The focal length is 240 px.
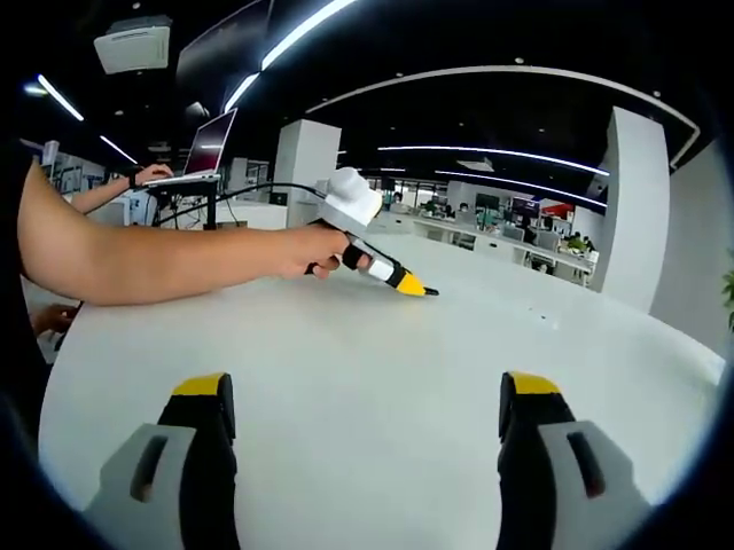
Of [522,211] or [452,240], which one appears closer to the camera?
[452,240]

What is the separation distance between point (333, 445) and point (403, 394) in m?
0.070

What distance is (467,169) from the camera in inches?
185.07

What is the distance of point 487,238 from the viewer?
2.123 metres

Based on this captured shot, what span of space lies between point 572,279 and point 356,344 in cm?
451.7

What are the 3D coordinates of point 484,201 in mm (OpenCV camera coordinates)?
(2535, -1553, 4577)

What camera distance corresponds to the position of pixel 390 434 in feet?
0.423

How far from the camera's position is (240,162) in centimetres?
478.2

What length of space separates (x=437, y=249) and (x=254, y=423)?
2.708ft

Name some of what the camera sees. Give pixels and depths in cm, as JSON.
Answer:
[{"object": "laptop", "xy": [212, 143], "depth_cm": 62.6}]

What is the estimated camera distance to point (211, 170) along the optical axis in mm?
616

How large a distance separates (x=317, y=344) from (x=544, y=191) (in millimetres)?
6496

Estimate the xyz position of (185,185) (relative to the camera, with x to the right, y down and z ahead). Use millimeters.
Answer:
(-575, -282, 574)

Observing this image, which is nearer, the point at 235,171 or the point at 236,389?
the point at 236,389

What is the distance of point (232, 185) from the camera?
15.804ft

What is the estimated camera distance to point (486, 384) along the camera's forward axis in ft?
0.592

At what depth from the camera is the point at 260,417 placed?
0.125 m

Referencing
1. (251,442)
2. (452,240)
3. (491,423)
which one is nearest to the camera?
(251,442)
